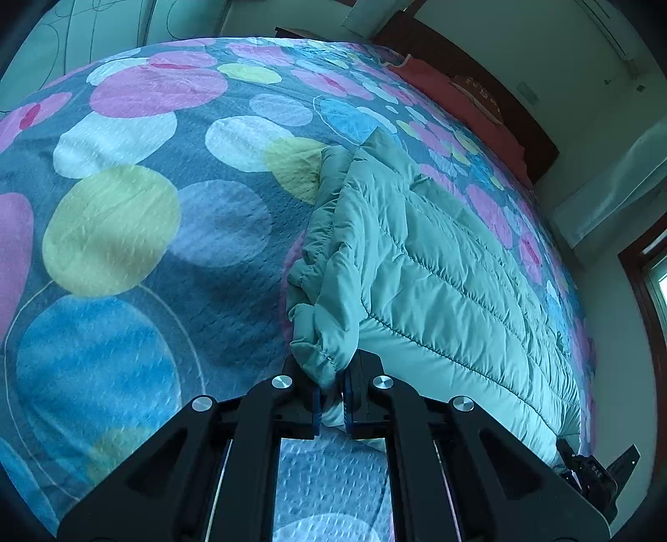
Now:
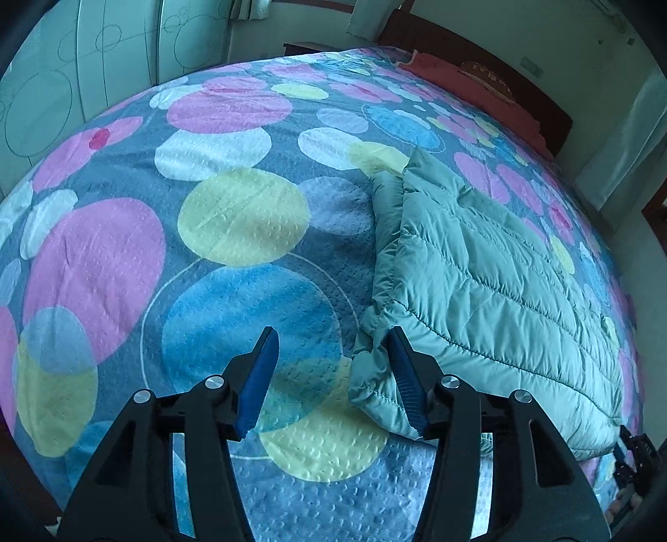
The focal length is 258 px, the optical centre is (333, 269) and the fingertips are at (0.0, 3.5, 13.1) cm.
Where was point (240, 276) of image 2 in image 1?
[82, 309]
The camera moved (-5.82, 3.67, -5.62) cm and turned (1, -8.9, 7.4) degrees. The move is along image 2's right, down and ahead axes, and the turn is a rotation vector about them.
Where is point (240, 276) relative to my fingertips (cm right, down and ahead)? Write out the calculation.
In image 1: (82, 309)
Lens distortion: too large to triangulate
Depth by eye ≈ 16.5 cm
Right of the camera ≈ -6.3 cm
Down from the camera ≈ 0.4 cm
From the fingertips = (right, down, depth) - fingertips = (-6.3, 0.4, 16.5) - (0.0, 3.5, 13.1) = (-6.3, -3.1, 3.4) cm
Between the fingers? no
